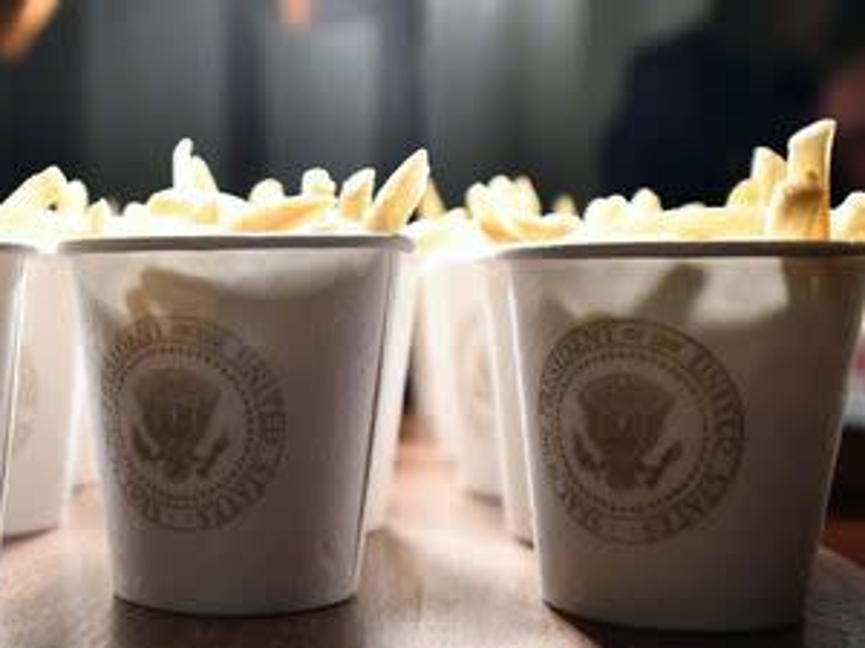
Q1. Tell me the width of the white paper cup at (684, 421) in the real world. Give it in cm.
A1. 8.4

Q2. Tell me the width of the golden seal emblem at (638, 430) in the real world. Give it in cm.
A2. 4.9

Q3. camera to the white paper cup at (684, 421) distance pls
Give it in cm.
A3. 42.5

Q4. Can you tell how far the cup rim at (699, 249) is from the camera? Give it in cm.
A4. 41.6

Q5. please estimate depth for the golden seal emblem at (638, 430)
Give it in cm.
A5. 42.7

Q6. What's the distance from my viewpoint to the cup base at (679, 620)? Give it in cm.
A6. 43.6

